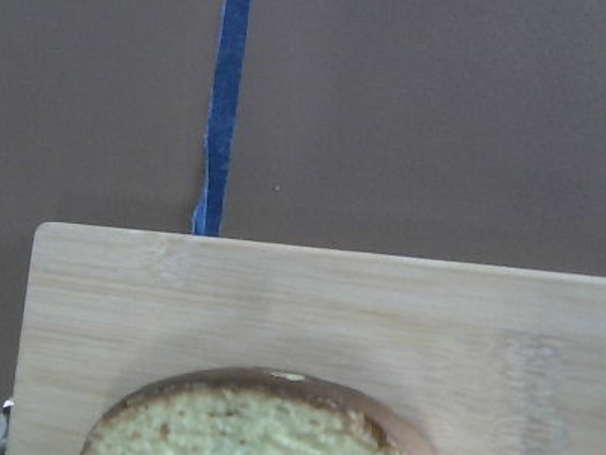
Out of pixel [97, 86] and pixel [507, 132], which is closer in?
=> pixel [507, 132]
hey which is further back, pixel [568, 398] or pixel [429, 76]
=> pixel [429, 76]
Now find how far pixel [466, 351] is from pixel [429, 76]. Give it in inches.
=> 3.4
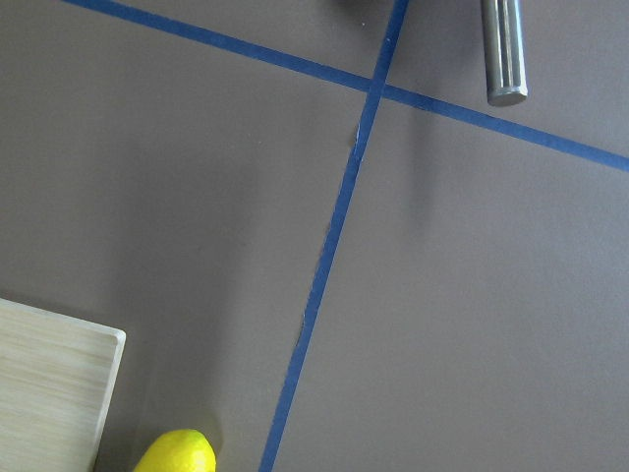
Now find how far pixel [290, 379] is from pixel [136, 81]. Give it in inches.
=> 9.9
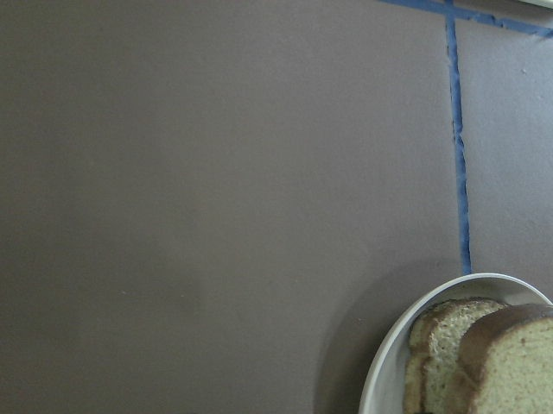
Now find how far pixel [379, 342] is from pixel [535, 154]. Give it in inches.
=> 8.5
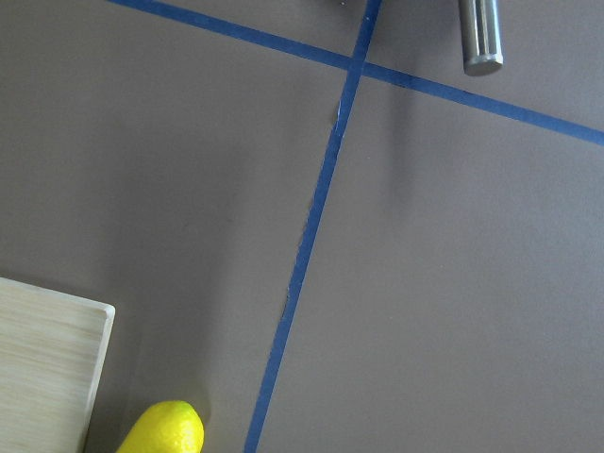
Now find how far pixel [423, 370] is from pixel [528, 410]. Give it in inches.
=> 3.8
